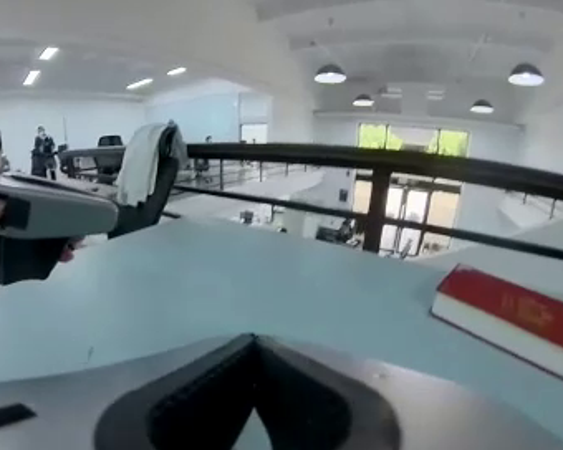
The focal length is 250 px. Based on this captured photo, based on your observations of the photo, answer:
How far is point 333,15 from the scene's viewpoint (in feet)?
12.157

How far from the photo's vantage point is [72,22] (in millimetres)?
1871

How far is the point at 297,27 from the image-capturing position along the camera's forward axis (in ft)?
13.791

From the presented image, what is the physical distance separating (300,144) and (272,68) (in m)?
5.021

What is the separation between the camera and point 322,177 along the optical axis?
248.56 inches

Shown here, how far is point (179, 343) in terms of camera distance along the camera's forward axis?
32.6 cm

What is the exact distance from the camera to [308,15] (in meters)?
3.785

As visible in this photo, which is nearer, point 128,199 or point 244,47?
point 128,199

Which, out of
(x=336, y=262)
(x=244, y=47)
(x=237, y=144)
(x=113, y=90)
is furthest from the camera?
(x=113, y=90)

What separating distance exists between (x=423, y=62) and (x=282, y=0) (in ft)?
10.261

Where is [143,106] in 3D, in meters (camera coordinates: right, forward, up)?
(-3.462, 5.373, 2.988)

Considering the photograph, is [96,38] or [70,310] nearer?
[70,310]

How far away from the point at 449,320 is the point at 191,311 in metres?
0.445

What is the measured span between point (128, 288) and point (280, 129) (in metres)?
5.718

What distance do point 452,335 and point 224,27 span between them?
498.5 cm

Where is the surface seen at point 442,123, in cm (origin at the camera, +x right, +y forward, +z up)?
(381.6, 510.1, 233.4)

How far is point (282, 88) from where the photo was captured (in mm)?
5301

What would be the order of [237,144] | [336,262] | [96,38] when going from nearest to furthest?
[336,262], [237,144], [96,38]

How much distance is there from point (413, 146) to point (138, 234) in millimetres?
6363

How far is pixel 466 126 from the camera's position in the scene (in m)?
4.867

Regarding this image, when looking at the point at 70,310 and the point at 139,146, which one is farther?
the point at 139,146

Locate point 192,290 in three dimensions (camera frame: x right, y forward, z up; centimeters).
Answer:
(-16.9, 45.7, -12.7)

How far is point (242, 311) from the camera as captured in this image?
41.0cm
